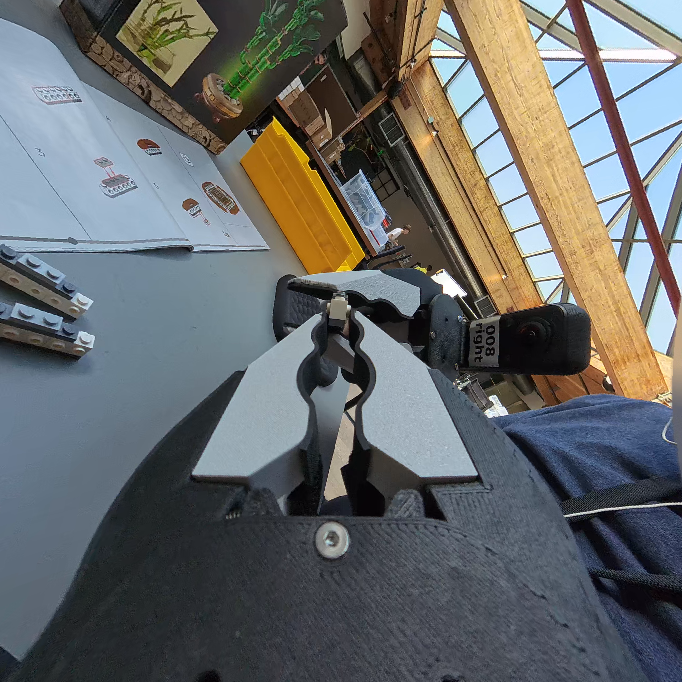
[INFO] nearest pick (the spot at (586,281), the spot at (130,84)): The spot at (130,84)
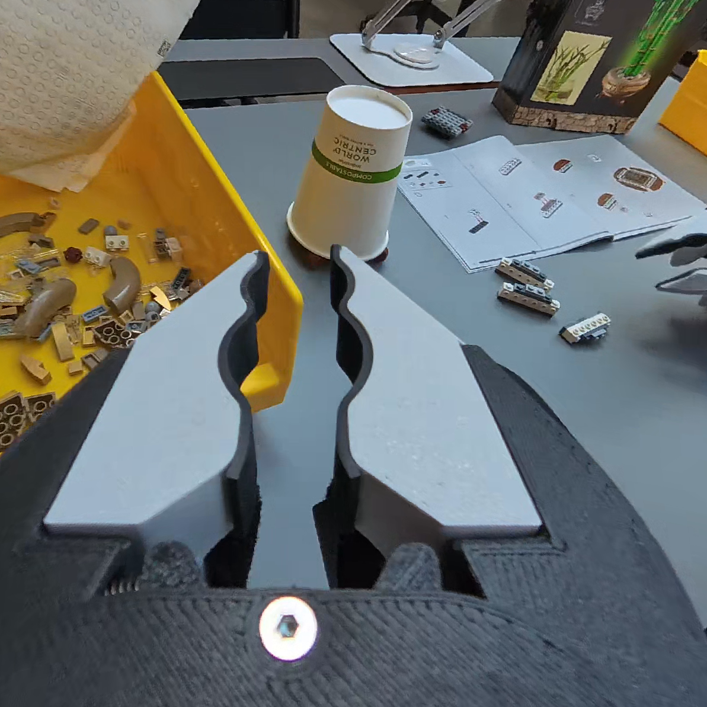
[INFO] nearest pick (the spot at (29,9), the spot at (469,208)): The spot at (29,9)
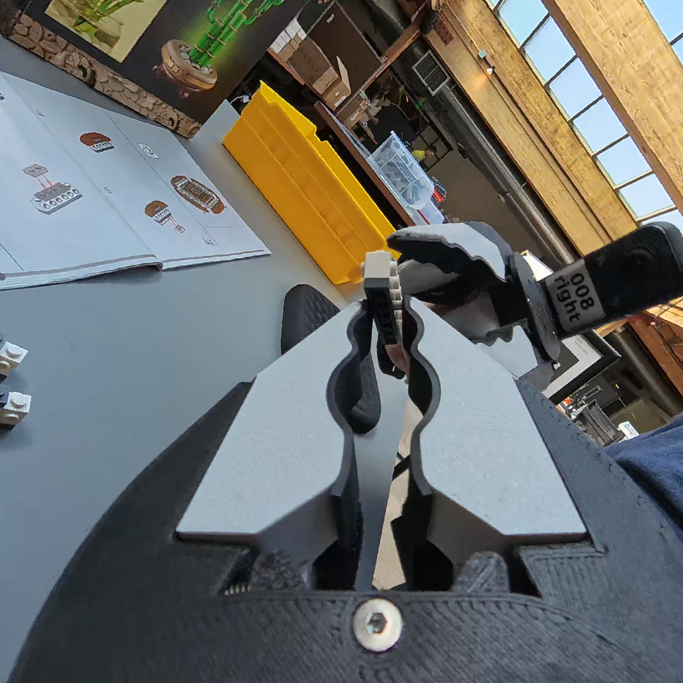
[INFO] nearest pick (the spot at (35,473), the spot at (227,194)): The spot at (35,473)
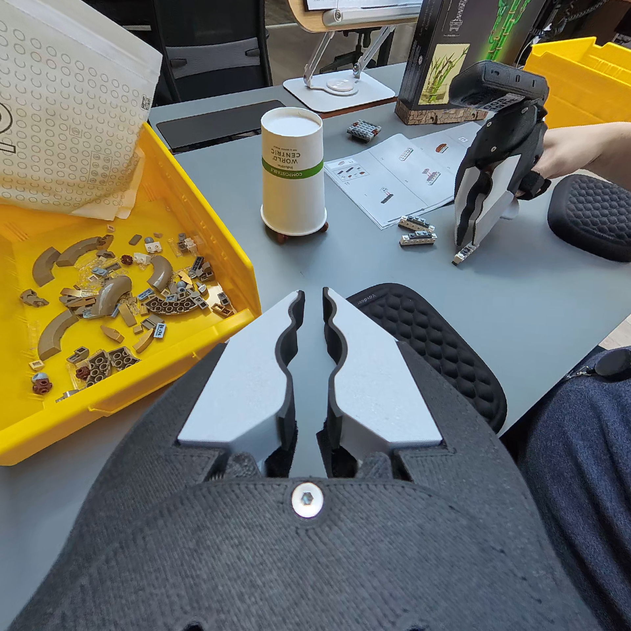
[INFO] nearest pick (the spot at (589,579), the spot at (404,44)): The spot at (589,579)
